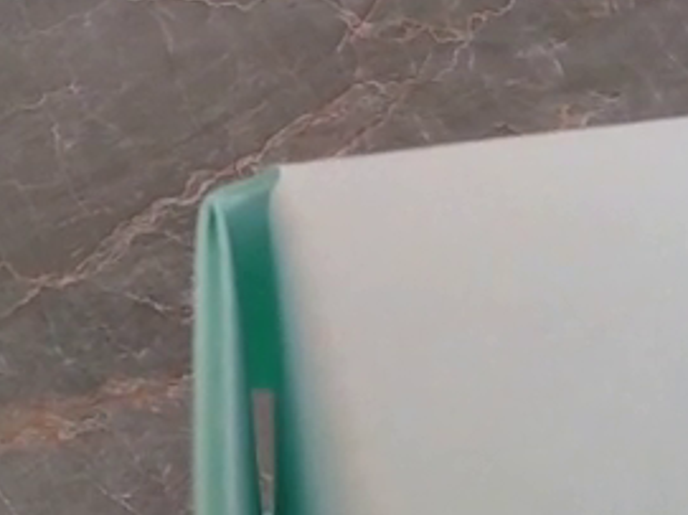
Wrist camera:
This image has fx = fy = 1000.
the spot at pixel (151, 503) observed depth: 208 mm
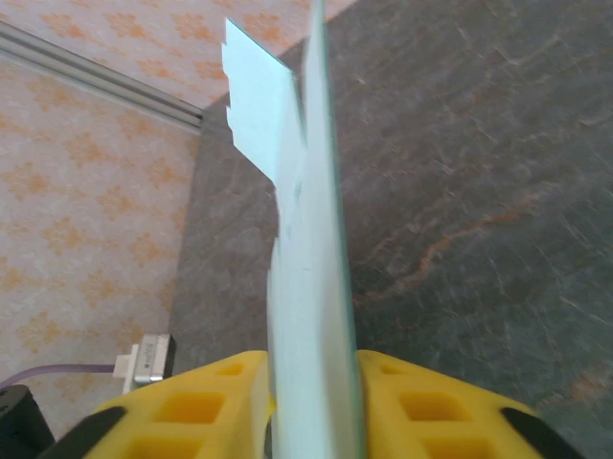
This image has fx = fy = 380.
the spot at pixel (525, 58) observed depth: 241 mm
